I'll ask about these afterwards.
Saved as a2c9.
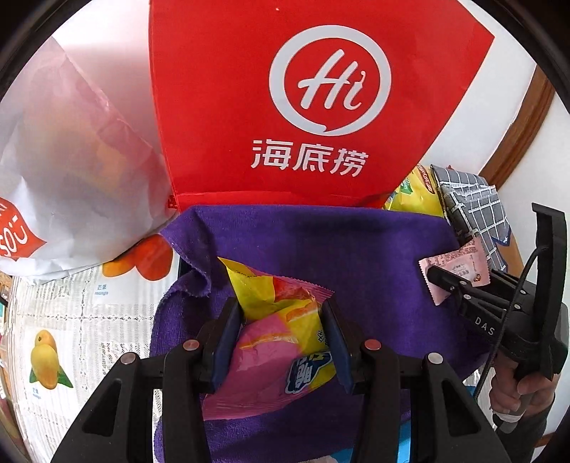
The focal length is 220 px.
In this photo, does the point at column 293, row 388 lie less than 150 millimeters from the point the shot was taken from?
Yes.
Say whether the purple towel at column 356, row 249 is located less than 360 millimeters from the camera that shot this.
Yes.
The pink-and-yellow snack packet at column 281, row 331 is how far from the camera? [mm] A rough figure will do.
94 millimeters.
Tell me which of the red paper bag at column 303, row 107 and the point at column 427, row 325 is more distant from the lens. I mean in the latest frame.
The point at column 427, row 325.
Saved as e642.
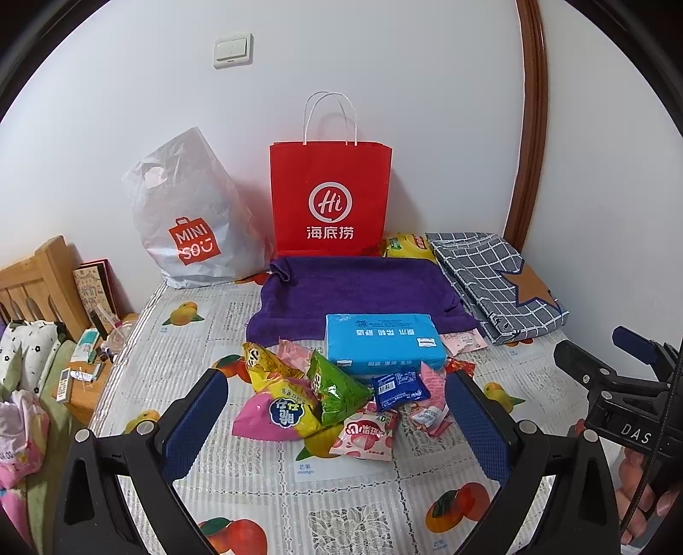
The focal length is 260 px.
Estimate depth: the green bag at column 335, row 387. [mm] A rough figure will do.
261 millimeters.
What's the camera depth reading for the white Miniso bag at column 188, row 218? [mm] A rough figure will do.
406 millimeters.
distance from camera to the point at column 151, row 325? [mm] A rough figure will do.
398 millimeters.
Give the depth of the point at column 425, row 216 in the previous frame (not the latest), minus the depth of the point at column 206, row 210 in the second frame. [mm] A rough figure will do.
-162 millimeters.
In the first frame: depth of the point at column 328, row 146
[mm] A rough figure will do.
151 millimeters.
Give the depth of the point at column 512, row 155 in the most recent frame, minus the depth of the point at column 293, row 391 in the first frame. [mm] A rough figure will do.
461 millimeters.
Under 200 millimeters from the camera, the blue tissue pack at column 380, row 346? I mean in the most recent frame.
No.
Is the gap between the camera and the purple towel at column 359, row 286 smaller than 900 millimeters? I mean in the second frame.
Yes.
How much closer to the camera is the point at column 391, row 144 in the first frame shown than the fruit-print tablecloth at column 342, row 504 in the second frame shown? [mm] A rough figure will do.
54 millimeters.
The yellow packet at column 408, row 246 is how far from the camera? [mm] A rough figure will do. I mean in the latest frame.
592 millimeters.
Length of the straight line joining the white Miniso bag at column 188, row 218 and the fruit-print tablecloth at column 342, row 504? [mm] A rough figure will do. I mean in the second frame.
489 millimeters.
